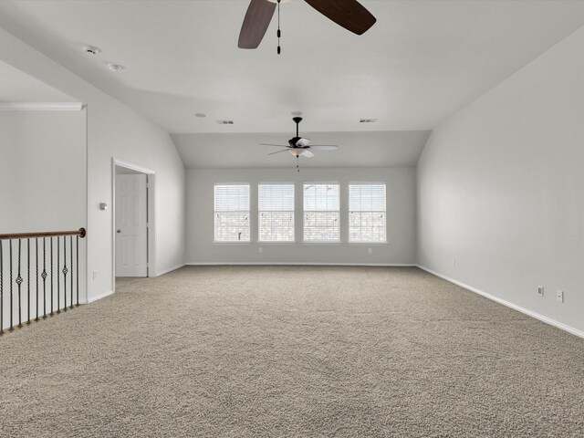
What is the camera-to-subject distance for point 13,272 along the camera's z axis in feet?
14.2

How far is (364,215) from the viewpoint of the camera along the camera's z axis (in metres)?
8.41

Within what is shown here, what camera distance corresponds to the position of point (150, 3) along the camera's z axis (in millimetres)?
2750

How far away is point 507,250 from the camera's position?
4.33 meters

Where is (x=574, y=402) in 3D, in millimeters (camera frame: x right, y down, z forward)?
(1745, 1136, 1970)

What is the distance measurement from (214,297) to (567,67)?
507cm

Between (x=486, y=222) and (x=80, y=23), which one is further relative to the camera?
(x=486, y=222)

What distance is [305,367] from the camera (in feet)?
8.01

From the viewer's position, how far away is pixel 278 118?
600 centimetres

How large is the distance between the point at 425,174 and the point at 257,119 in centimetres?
408

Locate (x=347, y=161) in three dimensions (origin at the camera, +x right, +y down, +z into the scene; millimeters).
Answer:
(1400, -1470, 8086)

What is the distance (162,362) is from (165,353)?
18cm

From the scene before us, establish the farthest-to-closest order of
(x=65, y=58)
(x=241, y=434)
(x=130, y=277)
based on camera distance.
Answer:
1. (x=130, y=277)
2. (x=65, y=58)
3. (x=241, y=434)

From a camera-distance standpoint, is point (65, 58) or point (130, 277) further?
point (130, 277)

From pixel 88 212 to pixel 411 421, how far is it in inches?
178

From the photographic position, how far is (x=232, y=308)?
4.13 m

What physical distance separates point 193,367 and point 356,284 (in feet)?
12.7

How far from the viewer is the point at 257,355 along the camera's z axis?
266 centimetres

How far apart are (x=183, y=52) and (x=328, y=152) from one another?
187 inches

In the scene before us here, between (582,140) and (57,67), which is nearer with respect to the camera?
(582,140)

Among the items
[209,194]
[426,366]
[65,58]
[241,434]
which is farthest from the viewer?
[209,194]

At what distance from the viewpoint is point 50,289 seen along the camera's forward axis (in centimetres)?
435

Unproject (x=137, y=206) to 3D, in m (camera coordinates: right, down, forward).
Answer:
(-3.12, -0.25, 6.43)
